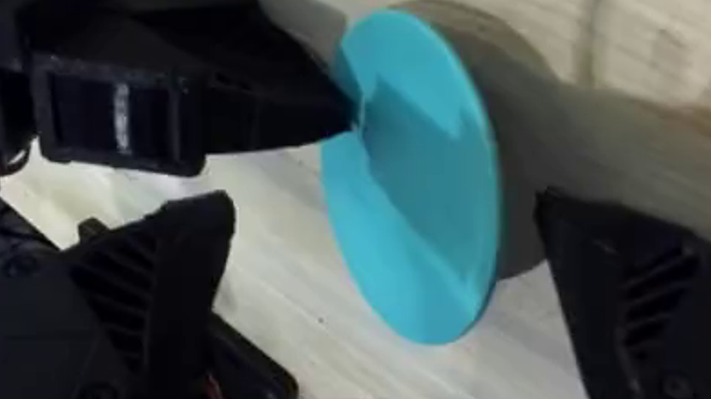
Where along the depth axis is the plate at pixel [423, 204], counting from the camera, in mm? 224
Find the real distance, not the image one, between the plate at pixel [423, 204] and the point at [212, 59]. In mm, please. 92
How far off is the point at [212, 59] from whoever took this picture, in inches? 9.4
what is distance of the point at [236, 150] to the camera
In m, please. 0.228
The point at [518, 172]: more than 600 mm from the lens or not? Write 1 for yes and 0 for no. 0
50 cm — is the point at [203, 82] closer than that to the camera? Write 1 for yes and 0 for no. 1
